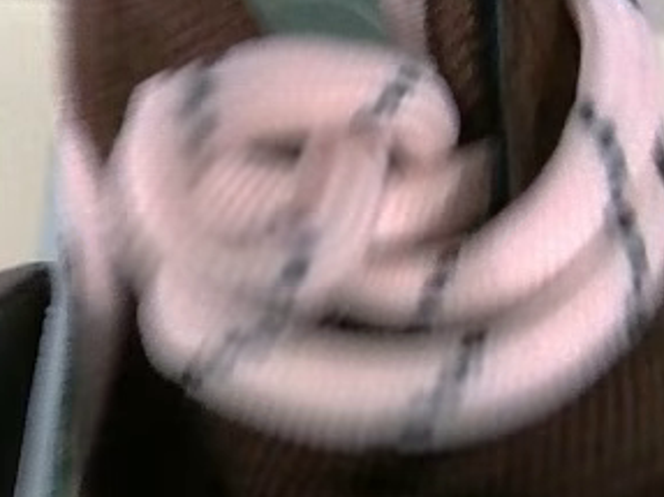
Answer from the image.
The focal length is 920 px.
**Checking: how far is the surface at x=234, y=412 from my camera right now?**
3 in

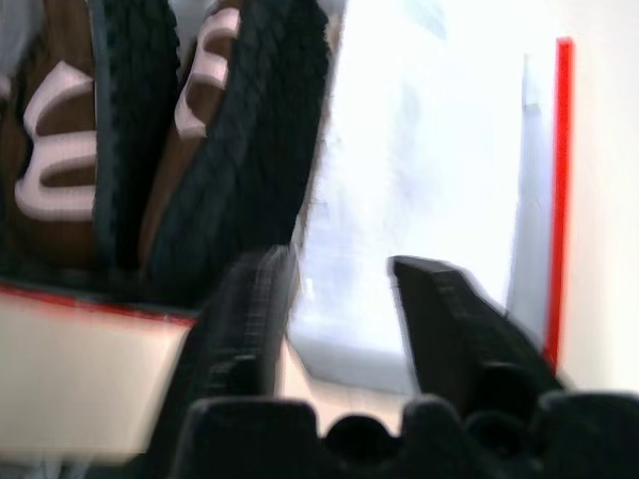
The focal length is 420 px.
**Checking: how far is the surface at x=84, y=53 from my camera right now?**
7 in

